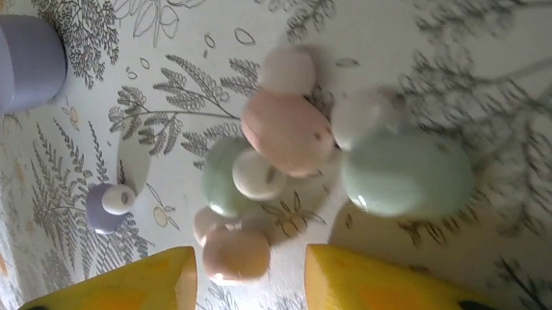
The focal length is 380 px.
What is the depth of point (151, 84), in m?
0.129
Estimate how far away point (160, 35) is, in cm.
12.0
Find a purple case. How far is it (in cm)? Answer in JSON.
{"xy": [20, 64], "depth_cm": 15.6}
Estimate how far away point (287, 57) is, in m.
0.085
